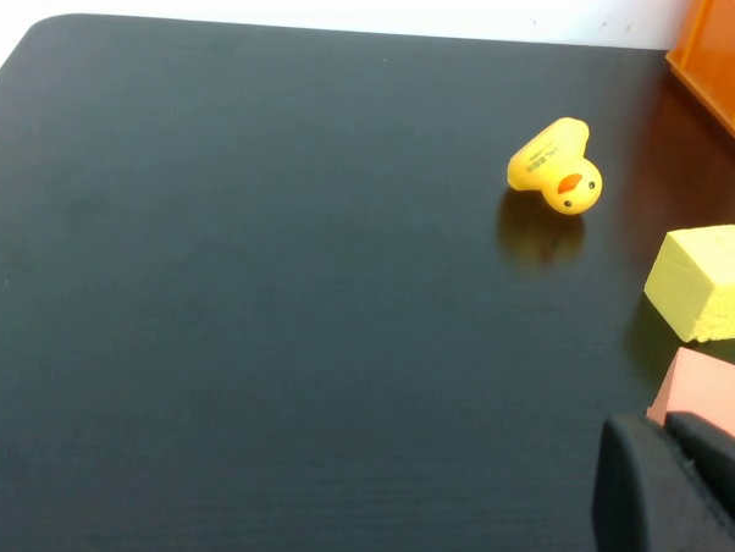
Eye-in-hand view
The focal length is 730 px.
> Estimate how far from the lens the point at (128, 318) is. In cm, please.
In this image, the depth of the point at (128, 318) is roughly 31.0 centimetres.
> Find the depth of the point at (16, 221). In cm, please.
Seen from the camera, the point at (16, 221) lies at a depth of 35.3 centimetres.
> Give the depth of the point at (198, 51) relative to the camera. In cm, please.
The z-distance from the camera to the point at (198, 51) is 51.8 centimetres.
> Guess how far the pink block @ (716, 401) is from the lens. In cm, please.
The pink block @ (716, 401) lies at roughly 25.3 centimetres from the camera.
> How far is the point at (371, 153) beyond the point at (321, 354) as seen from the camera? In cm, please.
With the point at (321, 354) set to zero depth, the point at (371, 153) sits at 13.0 centimetres.
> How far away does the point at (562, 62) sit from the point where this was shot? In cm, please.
From the lens, the point at (562, 62) is about 56.1 centimetres away.
